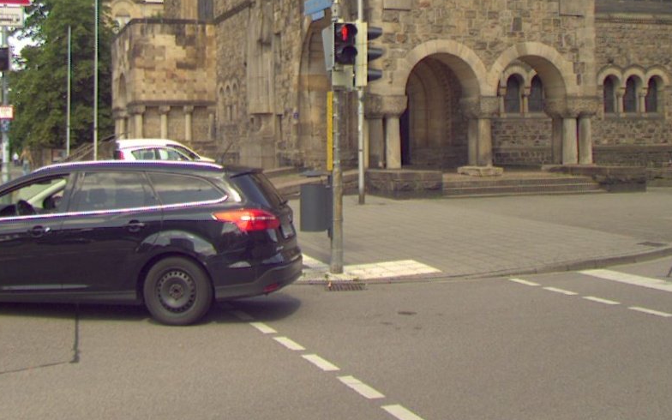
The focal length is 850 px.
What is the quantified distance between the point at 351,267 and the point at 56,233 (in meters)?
4.87

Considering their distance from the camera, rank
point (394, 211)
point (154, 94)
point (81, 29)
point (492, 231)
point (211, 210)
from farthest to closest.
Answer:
point (81, 29) → point (154, 94) → point (394, 211) → point (492, 231) → point (211, 210)

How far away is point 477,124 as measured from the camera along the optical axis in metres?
23.8

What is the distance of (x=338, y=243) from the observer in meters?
13.6

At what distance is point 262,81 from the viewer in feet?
96.2

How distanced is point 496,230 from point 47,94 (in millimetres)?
38121

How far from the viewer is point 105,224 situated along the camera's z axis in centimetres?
771

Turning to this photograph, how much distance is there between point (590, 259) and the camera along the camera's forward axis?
11.8m

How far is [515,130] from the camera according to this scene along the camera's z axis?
32030mm

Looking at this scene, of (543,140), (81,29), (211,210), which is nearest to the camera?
(211,210)

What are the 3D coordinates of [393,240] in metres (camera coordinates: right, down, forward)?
(0.89, 0.45, 13.89)

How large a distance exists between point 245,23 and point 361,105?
14098 millimetres

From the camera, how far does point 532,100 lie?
32.7 m

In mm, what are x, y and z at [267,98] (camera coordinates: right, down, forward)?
(-2397, -3748, 29278)

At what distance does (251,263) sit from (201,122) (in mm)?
29720

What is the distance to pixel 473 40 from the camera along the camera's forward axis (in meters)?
23.0

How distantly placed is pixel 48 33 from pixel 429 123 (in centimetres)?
2770

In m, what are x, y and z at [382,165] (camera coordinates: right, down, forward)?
(1.17, -1.11, 22.31)

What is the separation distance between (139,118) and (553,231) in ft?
80.0

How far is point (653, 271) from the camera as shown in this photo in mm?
11400

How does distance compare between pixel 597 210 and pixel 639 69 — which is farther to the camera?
pixel 639 69

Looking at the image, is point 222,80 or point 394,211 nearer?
point 394,211

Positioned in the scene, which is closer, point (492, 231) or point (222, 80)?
point (492, 231)
